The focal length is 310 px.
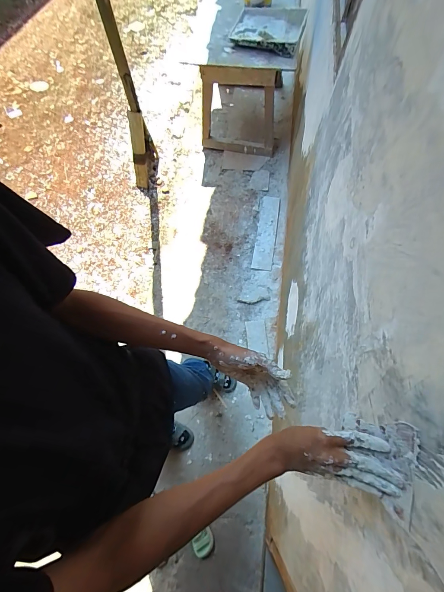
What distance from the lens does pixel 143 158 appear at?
6.188ft

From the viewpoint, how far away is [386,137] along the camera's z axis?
583 millimetres

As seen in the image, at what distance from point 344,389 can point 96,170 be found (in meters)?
2.192

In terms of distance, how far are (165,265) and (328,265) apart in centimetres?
112.3

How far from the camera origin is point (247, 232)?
1.806 meters

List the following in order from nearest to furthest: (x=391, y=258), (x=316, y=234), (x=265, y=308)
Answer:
(x=391, y=258) < (x=316, y=234) < (x=265, y=308)

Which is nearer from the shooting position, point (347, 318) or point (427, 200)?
point (427, 200)

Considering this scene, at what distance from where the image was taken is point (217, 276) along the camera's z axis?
5.602 feet

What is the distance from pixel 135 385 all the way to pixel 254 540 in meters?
1.133

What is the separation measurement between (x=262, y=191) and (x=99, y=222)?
1058 mm

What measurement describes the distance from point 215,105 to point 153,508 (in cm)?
249.5

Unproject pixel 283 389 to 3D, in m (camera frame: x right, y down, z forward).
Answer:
(0.102, 0.156, 0.509)

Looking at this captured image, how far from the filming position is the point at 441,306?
0.363m

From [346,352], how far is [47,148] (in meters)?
2.576

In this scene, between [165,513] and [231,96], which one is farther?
[231,96]

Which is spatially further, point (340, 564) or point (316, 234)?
point (316, 234)

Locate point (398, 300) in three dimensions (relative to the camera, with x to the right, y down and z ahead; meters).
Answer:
(0.265, 0.007, 0.460)

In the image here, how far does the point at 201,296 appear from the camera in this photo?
167.8 cm

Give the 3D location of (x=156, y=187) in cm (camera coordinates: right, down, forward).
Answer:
(-45.0, -74.4, 210.4)

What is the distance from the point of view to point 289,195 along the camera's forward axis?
6.069ft

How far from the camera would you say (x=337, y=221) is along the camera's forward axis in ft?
2.659

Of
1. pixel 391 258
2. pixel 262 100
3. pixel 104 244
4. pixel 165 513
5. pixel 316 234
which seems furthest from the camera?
pixel 262 100

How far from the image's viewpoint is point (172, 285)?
1.715m
